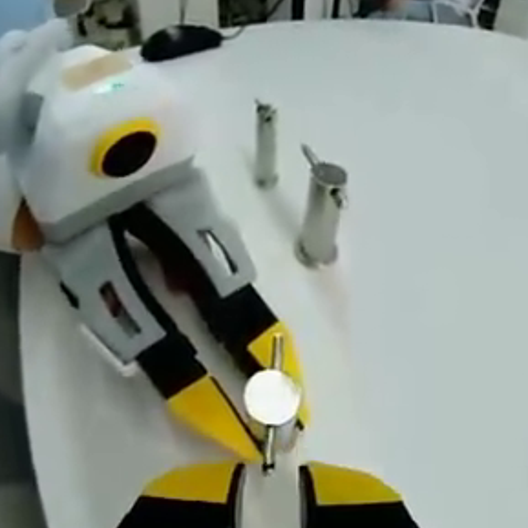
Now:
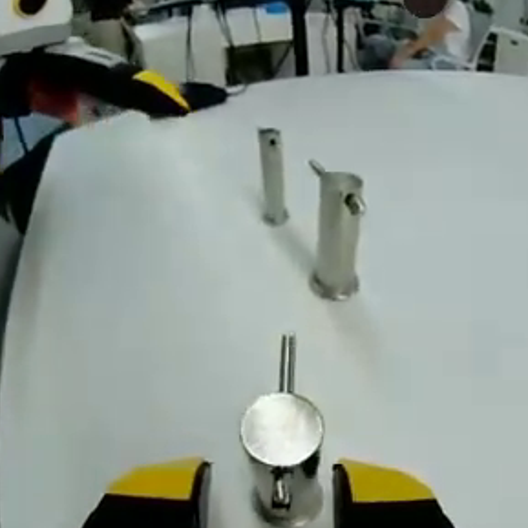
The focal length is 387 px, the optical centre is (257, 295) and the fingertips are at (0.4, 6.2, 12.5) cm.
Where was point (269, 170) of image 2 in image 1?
[264, 142]
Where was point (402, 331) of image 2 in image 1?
[373, 303]
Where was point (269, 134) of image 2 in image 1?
[266, 111]
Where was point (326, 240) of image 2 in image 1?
[311, 214]
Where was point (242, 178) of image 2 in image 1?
[236, 139]
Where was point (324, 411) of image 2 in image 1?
[303, 382]
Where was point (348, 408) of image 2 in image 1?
[322, 371]
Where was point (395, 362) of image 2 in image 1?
[364, 332]
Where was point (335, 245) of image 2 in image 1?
[319, 220]
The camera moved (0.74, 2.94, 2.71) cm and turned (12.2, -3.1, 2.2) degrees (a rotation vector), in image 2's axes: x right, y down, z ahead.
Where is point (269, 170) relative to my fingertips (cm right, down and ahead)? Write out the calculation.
In image 1: (264, 142)
Lens distortion: small
Corrected for the turn = (264, 142) rotated by (-12.2, 3.1, -2.2) degrees = (280, 230)
Parallax in y = 230 - 170 = 60 px
Pixels from centre = 230 - 295 = -65 px
Depth = (focal length × move down - pixels from centre × move ahead) / parallax = (387 × 2.94 - (-65) × 2.71) / 60 = (1137.78 - (-176.15)) / 60 = 1313.93 / 60 = 21.9 cm
Right of the camera ≈ 0.7 cm
Down from the camera ≈ -7.4 cm
From the fingertips = (right, down, depth) - fingertips = (0.7, -7.4, 21.9) - (0.4, 6.2, 12.5) = (0.3, -13.6, 9.4) cm
Between the fingers? no
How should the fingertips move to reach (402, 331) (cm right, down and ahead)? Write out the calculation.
In image 1: (373, 303)
Lens distortion: small
Corrected for the turn = (373, 303) rotated by (-12.2, 3.1, -2.2) degrees = (402, 383)
Parallax in y = 383 - 331 = 52 px
Pixels from centre = 383 - 295 = 88 px
Depth = (focal length × move down - pixels from centre × move ahead) / parallax = (387 × 2.94 - 88 × 2.71) / 52 = (1137.78 - 238.48) / 52 = 899.3 / 52 = 17.3 cm
Right of the camera ≈ 6.9 cm
Down from the camera ≈ 1.7 cm
From the fingertips = (right, down, depth) - fingertips = (6.9, 1.7, 17.3) - (0.4, 6.2, 12.5) = (6.5, -4.5, 4.8) cm
Between the fingers? no
